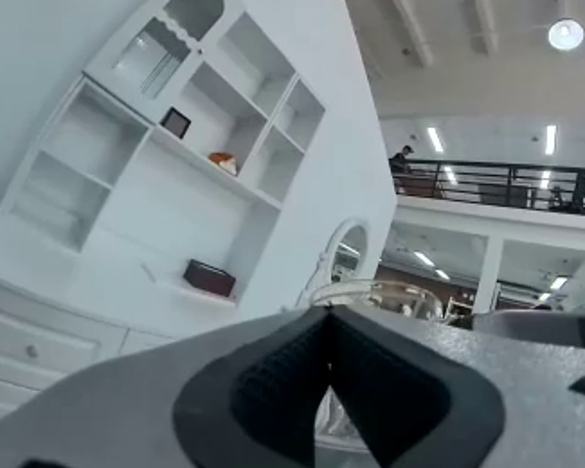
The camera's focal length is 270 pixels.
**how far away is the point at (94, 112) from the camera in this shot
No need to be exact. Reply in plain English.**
88 centimeters or so.

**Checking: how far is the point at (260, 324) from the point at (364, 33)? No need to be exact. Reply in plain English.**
approx 639 centimeters

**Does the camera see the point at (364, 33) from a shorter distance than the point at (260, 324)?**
Nope.

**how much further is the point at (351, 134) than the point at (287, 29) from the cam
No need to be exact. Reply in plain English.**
That's about 68 centimeters.

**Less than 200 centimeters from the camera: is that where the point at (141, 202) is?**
Yep.

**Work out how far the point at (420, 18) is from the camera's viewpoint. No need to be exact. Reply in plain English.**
Somewhere near 386 centimeters.

